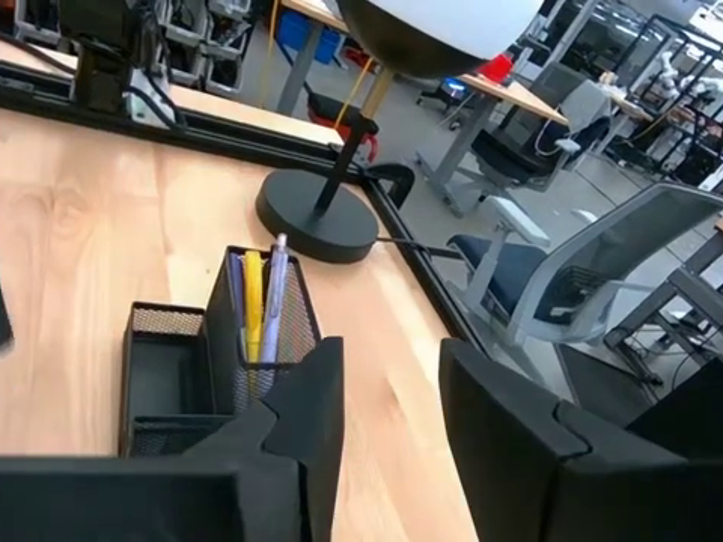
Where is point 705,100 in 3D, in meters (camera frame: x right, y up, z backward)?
(3.321, 1.653, -4.784)

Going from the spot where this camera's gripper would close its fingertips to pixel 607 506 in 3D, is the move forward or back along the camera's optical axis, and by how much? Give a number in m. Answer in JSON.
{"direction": "back", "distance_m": 0.060}

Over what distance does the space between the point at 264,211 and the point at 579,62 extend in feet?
18.359

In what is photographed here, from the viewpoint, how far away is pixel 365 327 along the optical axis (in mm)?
488

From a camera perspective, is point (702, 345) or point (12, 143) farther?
point (702, 345)

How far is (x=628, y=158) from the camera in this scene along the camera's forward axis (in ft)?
17.090

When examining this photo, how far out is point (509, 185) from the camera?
3.068m

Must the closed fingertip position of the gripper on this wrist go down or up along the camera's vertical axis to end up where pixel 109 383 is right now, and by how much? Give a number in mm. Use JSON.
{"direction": "down", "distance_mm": 58}

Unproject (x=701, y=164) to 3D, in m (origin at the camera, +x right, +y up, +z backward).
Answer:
(3.336, 1.045, -4.870)

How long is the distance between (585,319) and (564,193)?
2.589 m

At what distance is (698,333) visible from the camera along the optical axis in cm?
252.9

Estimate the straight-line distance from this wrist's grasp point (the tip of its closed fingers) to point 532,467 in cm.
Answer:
4.8

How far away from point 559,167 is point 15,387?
3.098 metres

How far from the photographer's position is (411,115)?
4.188 meters

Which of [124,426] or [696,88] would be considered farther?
[696,88]

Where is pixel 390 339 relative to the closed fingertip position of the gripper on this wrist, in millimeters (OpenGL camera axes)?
(23, -50, -382)

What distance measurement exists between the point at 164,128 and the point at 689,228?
1527 mm

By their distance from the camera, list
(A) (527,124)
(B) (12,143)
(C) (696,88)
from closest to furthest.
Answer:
(B) (12,143)
(A) (527,124)
(C) (696,88)

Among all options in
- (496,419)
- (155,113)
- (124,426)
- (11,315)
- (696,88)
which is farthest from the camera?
(696,88)

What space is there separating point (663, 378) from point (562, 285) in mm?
1388

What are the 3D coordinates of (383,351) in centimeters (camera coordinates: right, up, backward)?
(2.1, -7.8, -47.4)

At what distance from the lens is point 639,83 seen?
498.7 cm

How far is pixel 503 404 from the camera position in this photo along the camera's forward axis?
7.3 centimetres

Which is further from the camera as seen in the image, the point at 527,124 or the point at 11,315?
the point at 527,124

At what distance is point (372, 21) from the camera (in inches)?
16.33

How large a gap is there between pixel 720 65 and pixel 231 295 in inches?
233.19

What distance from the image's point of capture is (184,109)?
2.044 ft
